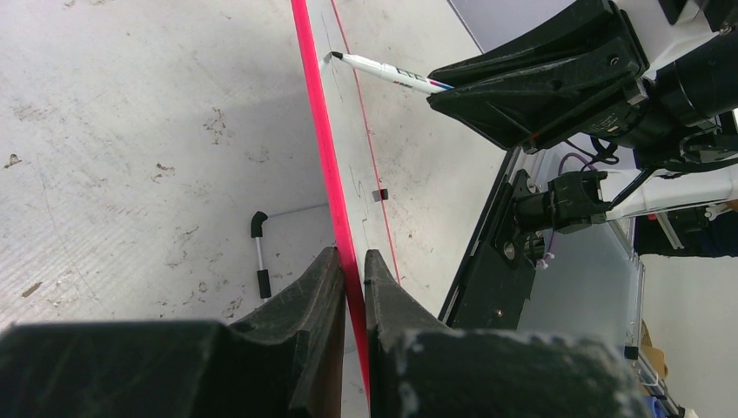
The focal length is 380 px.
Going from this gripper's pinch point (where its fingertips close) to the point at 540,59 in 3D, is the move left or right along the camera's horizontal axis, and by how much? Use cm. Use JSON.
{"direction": "right", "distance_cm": 12.8}

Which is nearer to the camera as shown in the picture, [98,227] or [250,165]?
[98,227]

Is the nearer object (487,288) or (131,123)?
(131,123)

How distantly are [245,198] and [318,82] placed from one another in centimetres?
24.1

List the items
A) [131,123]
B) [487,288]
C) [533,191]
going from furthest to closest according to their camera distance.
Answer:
[533,191]
[487,288]
[131,123]

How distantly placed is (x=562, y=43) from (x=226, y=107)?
297 mm

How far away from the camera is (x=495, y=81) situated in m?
0.26

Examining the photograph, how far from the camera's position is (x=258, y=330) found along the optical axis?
70 mm

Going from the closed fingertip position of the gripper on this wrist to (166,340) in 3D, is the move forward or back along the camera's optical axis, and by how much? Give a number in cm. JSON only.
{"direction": "back", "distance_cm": 11.6}

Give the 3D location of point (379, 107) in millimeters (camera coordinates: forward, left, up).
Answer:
(508, -16, 143)

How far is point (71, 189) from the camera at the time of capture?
281 mm

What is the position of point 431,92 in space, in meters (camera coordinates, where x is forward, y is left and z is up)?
(0.265, -0.045, 0.085)

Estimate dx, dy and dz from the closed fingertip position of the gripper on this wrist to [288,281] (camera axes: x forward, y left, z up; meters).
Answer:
(0.225, 0.073, -0.050)

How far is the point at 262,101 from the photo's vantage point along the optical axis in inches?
15.69

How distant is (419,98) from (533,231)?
0.30 m

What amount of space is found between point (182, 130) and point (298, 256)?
0.16 m

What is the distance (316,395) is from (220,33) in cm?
41.1

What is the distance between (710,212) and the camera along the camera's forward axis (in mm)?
1295

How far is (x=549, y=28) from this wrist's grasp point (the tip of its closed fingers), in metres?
0.23

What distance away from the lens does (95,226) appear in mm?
285

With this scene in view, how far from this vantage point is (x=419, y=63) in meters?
0.58

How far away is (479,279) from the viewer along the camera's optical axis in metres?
0.56

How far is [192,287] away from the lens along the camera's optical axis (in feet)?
1.05

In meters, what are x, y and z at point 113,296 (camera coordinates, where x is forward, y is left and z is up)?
(0.283, 0.193, -0.063)

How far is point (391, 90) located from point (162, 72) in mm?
296

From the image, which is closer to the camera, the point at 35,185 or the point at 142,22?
the point at 35,185

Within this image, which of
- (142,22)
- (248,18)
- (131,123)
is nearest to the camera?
(131,123)
